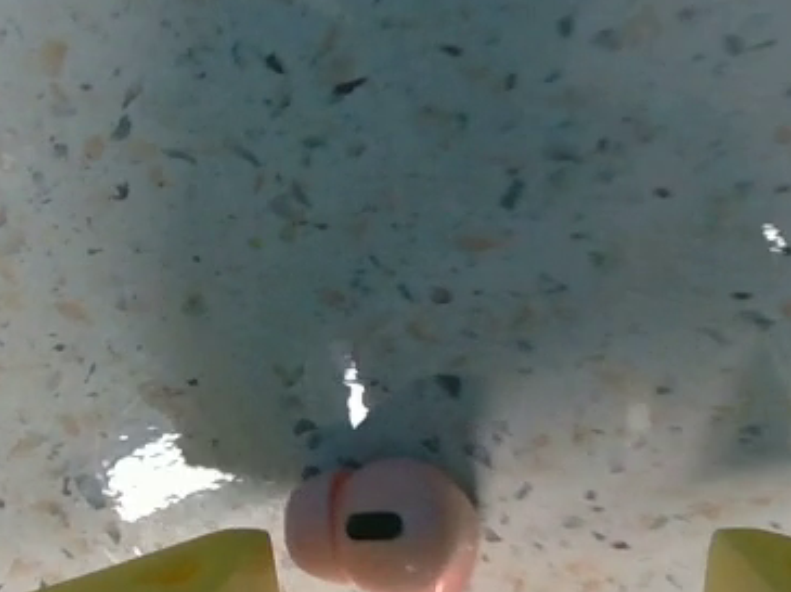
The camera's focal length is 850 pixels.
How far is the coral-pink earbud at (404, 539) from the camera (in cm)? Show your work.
Physical size ≈ 1.6 cm
Opposite edges: (358, 587), (456, 486)
Size in the image = √((456 - 358)² + (587 - 486)²) = 141 px
Distance from the camera = focal length · physical size / size in the image = 850 · 1.6 / 141 = 9.6 cm
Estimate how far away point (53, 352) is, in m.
0.096
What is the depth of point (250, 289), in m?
0.094
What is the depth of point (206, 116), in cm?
8.7
